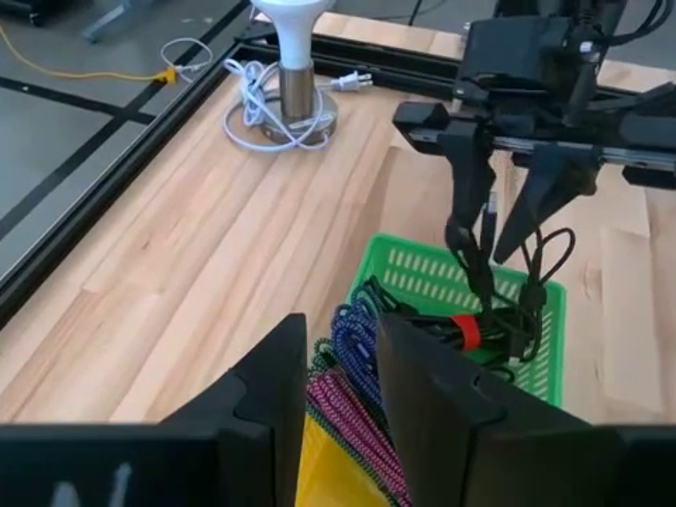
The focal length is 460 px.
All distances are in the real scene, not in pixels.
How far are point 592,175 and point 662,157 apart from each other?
0.119ft

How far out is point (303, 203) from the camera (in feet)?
1.555

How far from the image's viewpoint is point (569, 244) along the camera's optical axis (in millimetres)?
461

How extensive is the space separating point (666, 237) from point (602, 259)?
3.20 inches

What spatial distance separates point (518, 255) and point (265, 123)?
31.1 centimetres

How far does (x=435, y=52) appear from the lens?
2.201 feet

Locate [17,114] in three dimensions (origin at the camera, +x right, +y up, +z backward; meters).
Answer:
(-1.420, 0.616, -1.907)

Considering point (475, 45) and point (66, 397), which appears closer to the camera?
point (475, 45)

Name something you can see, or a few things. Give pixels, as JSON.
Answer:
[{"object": "red band", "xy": [466, 331]}]

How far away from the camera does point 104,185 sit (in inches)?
17.84

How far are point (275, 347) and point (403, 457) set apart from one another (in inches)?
1.31

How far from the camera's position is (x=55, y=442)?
3.3cm

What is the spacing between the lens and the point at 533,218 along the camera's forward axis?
294 millimetres

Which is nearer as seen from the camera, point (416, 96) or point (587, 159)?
point (587, 159)

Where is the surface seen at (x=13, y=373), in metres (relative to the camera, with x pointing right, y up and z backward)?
(-0.257, -0.095, -0.339)

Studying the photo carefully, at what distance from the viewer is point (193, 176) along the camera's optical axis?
1.614 ft

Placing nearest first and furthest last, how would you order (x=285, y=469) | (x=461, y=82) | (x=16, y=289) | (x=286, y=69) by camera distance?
(x=285, y=469), (x=461, y=82), (x=16, y=289), (x=286, y=69)

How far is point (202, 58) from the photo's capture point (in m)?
2.252
